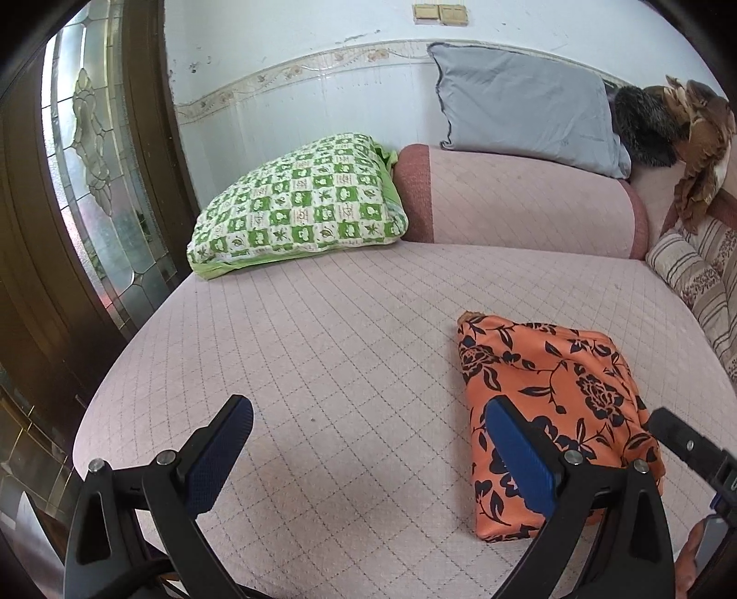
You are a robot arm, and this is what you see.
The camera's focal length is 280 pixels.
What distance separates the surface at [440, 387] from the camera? About 33.7 cm.
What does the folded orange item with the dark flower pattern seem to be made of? It seems to be made of fabric.
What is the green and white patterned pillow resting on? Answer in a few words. The pale pink quilted surface
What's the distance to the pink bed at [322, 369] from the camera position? About 37.7 cm.
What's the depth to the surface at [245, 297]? About 54.2 cm.
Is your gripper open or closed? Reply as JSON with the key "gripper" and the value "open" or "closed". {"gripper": "open"}
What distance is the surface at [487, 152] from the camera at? About 65.5 cm.
